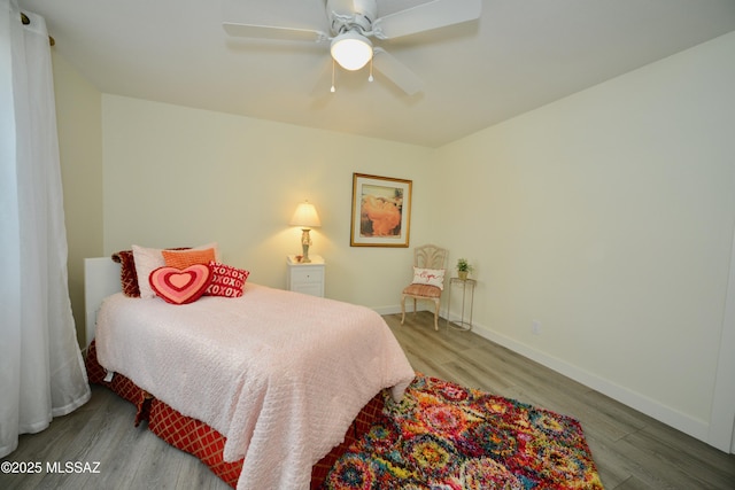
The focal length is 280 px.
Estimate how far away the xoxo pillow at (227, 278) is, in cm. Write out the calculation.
Edges: (209, 268), (249, 272)
Physical span ≈ 29.8 cm
Span in pixels = √((249 − 209)² + (272 − 268)²) = 40 px
Depth = focal length × physical span / span in pixels = 280 × 29.8 / 40 = 208.6 cm
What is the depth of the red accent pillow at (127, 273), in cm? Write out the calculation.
Edges: (120, 250), (134, 297)
Physical span ≈ 34.9 cm
Span in pixels = √((134 − 120)² + (297 − 250)²) = 49 px
Depth = focal length × physical span / span in pixels = 280 × 34.9 / 49 = 199.4 cm
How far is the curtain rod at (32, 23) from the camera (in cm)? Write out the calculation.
Edges: (19, 13), (55, 41)
Physical span ≈ 24.7 cm
Span in pixels = √((55 − 19)² + (41 − 13)²) = 46 px
Depth = focal length × physical span / span in pixels = 280 × 24.7 / 46 = 150.3 cm
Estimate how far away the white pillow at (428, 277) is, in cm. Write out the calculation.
Edges: (413, 277), (443, 280)
Physical span ≈ 38.4 cm
Span in pixels = √((443 − 413)² + (280 − 277)²) = 30 px
Depth = focal length × physical span / span in pixels = 280 × 38.4 / 30 = 358.4 cm
